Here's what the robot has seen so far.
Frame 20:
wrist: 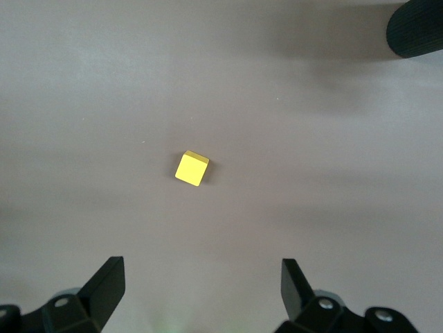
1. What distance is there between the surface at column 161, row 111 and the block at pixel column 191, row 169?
approximately 13 cm
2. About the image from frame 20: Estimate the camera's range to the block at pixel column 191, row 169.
approximately 51 cm
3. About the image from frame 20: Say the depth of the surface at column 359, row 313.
approximately 64 cm
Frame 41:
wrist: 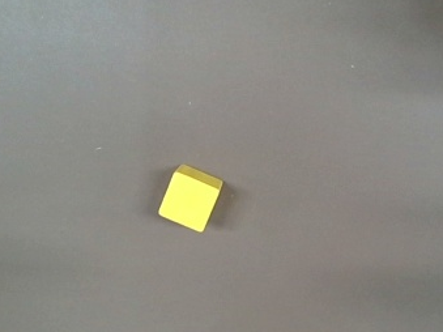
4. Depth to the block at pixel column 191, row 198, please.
approximately 51 cm
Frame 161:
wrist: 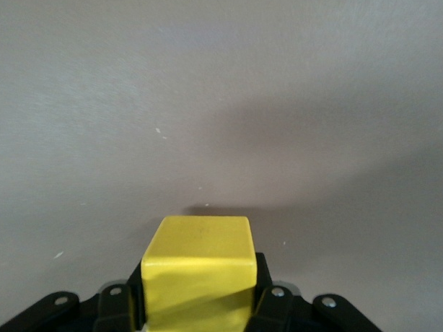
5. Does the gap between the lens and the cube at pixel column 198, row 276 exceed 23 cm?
no
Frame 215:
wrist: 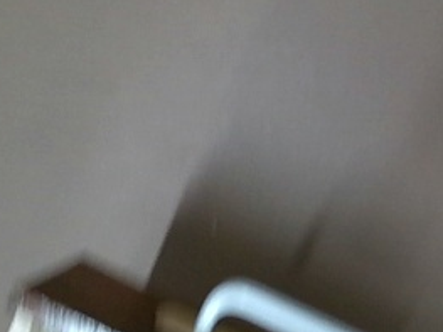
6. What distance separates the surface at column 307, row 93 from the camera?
approximately 45 cm
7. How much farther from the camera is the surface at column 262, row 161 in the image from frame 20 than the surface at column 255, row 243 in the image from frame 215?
9 cm
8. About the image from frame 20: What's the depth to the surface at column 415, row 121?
approximately 53 cm
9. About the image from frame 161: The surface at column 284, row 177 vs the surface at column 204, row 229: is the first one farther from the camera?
yes
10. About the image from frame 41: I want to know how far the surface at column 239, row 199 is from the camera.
approximately 56 cm
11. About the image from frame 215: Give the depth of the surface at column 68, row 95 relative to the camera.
approximately 49 cm
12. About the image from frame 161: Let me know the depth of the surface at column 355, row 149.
approximately 17 cm
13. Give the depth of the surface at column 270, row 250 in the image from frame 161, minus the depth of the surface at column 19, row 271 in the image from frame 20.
-44 cm
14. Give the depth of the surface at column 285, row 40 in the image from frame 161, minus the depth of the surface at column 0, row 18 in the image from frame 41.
-39 cm
